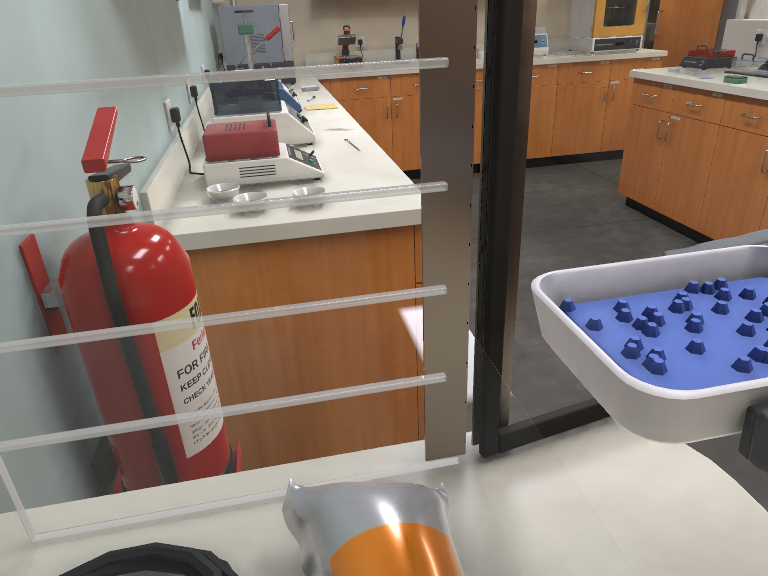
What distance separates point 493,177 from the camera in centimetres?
27.8

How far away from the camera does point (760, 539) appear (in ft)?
0.982

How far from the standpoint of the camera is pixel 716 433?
0.519 ft

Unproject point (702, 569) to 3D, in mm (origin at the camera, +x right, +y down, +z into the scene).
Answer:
(160, 141, 285)

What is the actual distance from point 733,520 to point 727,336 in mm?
185

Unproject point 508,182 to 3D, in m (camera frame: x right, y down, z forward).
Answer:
(0.061, -0.052, 0.280)

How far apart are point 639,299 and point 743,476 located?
1.905m

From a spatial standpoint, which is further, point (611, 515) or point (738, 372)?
point (611, 515)

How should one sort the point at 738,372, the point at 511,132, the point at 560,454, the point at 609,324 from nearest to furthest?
the point at 738,372
the point at 609,324
the point at 511,132
the point at 560,454

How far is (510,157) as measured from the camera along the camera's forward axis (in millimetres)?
274

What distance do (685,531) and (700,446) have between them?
1.814 metres

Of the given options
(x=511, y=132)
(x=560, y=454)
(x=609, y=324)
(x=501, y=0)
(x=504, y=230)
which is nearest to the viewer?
(x=609, y=324)

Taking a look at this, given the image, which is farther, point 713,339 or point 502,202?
point 502,202

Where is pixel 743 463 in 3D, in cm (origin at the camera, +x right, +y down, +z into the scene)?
(112.3, 54.8, 177.7)

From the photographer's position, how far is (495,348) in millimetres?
321

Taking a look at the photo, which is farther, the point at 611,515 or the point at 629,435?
the point at 629,435

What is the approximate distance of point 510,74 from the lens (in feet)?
0.842

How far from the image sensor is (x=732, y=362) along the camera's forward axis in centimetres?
17.2

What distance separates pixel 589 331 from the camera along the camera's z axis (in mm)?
192

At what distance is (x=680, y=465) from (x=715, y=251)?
0.182 meters

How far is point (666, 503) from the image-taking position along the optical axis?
1.060 feet

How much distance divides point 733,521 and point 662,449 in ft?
0.192

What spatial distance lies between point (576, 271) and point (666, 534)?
0.599 feet
